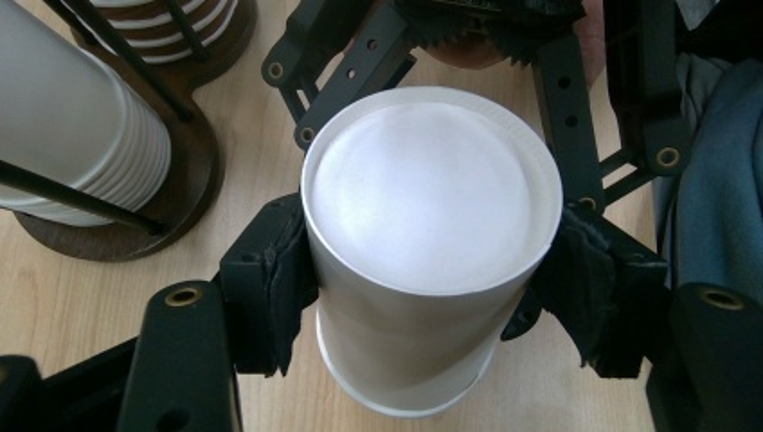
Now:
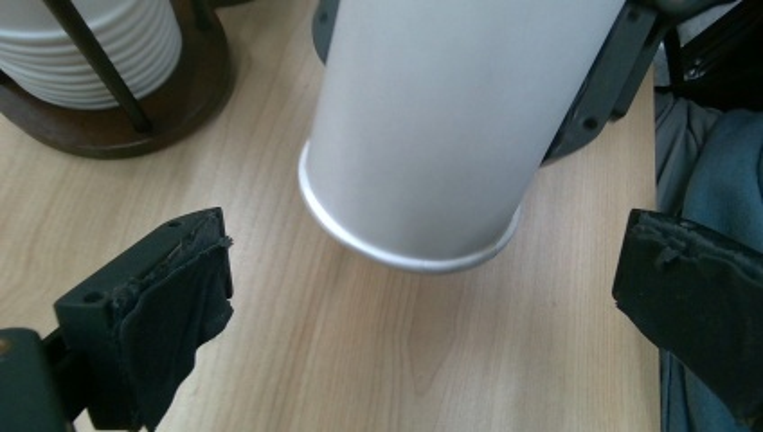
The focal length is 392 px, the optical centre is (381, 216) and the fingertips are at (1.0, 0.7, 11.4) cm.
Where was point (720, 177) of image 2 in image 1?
[714, 162]
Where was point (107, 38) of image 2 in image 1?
[104, 179]
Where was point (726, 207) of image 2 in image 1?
[719, 198]
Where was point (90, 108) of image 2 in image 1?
[108, 223]
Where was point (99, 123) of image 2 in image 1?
[119, 234]
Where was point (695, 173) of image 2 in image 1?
[690, 156]
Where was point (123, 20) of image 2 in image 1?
[115, 158]
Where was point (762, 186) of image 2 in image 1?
[755, 172]
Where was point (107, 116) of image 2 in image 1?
[123, 227]
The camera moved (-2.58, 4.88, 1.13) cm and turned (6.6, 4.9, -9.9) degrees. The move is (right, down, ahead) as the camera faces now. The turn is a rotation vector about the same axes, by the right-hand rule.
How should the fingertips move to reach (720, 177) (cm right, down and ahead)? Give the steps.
Match in image 1: (714, 162)
Lens distortion: small
With the camera's turn undone = (714, 162) rotated by (-6.6, -4.9, 9.9) degrees = (660, 261)
Shift in y = 261 − 177 = 84 px
Pixels from centre = 261 − 216 = 45 px
Depth = (focal length × move down − pixels from centre × move ahead) ÷ shift = (392 × 4.88 − 45 × 1.13) ÷ 84 = (1912.96 − 50.85) ÷ 84 = 1862.11 ÷ 84 = 22.2 cm
Right of the camera ≈ 19.4 cm
Down from the camera ≈ -2.2 cm
Offset = (right, down, depth) − fingertips = (19.4, -2.2, 22.2) − (1.0, 0.7, 11.4) = (18.4, -2.9, 10.8) cm
Between the fingers? no
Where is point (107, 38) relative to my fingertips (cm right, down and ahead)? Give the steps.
Match in image 1: (104, 179)
Lens distortion: small
With the camera's turn undone = (104, 179) rotated by (-6.6, -4.9, 9.9) degrees = (62, 171)
Shift in y = 171 − 38 = 133 px
Pixels from centre = 171 − 216 = -45 px
Depth = (focal length × move down − pixels from centre × move ahead) ÷ shift = (392 × 4.88 − (-45) × 1.13) ÷ 133 = (1912.96 − (-50.85)) ÷ 133 = 1963.81 ÷ 133 = 14.8 cm
Right of the camera = (x − centre x) × depth ÷ focal length = (107 − 381) × 14.8 ÷ 392 = -10.3 cm
Down from the camera = (y − centre y) × depth ÷ focal length = (38 − 216) × 14.8 ÷ 392 = -6.7 cm
Offset = (right, down, depth) − fingertips = (-10.3, -6.7, 14.8) − (1.0, 0.7, 11.4) = (-11.3, -7.4, 3.4) cm
Between the fingers? no
